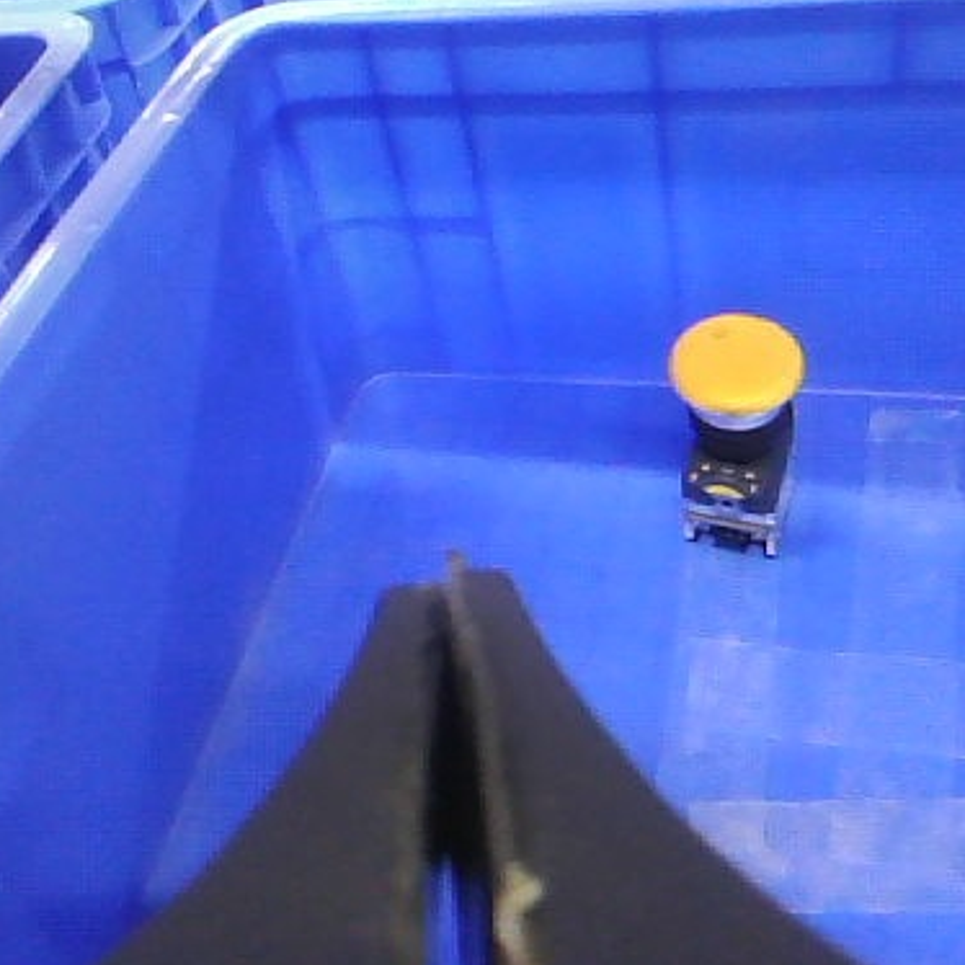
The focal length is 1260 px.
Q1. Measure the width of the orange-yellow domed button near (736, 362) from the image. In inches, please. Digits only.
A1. 1.4

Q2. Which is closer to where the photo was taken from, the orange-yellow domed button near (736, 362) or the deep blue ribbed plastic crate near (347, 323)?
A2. orange-yellow domed button

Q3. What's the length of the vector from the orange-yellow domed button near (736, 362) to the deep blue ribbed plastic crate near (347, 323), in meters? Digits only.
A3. 0.159

